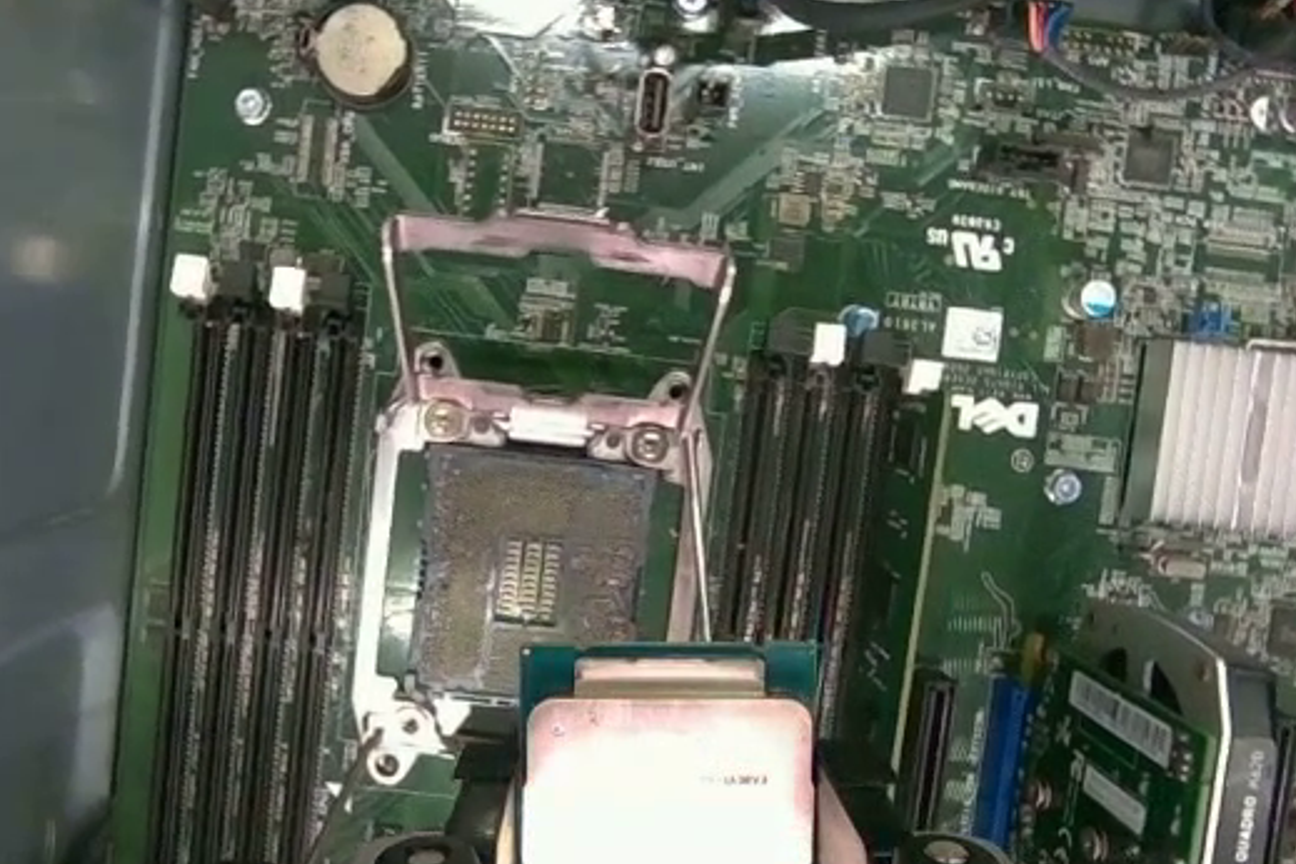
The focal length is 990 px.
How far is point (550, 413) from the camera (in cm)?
21.6
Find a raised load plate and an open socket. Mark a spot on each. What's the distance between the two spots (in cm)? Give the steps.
Raised load plate: at (553, 298), depth ≈ 22.6 cm
Open socket: at (538, 575), depth ≈ 22.7 cm
Gap across the image ≈ 6.4 cm
Depth gap = 22.7 - 22.6 = 0.1 cm
Total distance = √(gap across the image² + depth gap²) = √(6.4² + 0.1²) = 6.4 cm
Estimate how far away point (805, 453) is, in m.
0.226
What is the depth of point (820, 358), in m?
0.211
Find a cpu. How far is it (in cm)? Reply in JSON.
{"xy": [665, 827], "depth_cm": 14.0}
